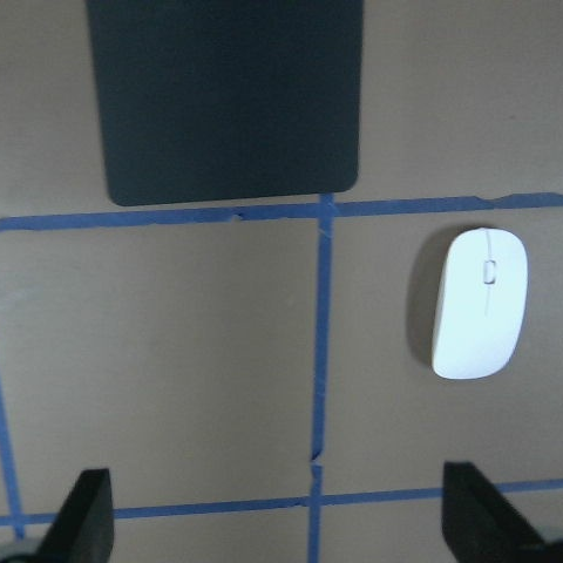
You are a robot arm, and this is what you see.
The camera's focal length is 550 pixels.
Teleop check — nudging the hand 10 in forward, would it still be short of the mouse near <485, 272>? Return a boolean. False
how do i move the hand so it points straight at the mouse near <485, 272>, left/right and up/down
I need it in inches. Right: 6.1 in, up: 1.6 in.
